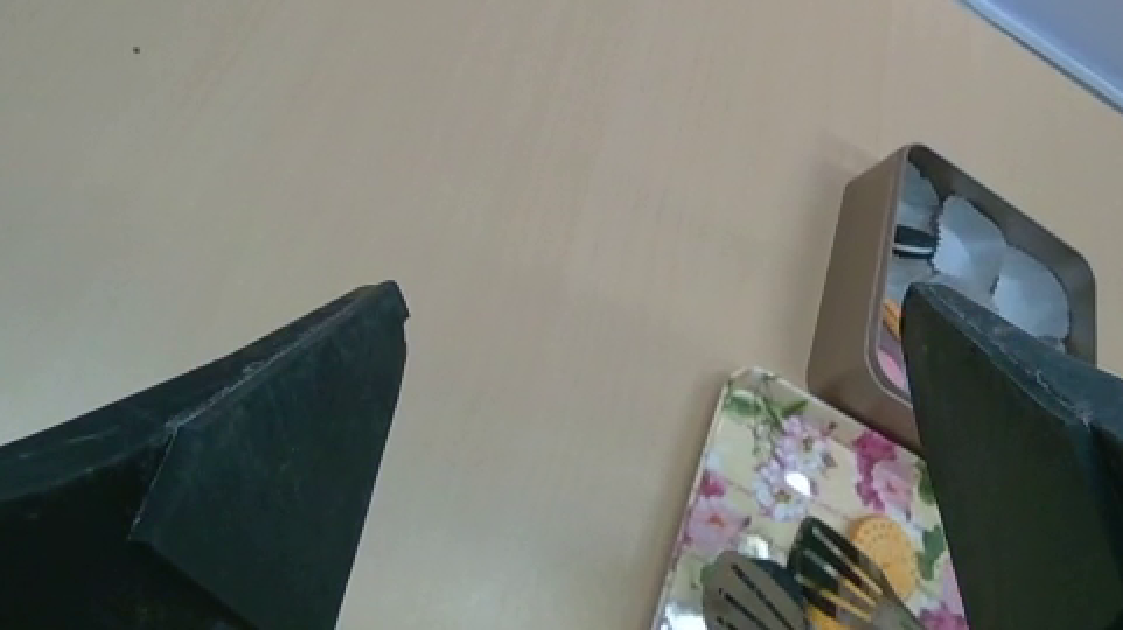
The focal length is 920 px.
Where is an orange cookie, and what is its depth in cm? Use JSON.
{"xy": [881, 537], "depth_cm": 50.2}
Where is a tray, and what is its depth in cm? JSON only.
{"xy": [783, 456], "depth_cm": 50.6}
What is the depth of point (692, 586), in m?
0.445
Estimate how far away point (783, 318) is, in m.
0.551
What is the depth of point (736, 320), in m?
0.530
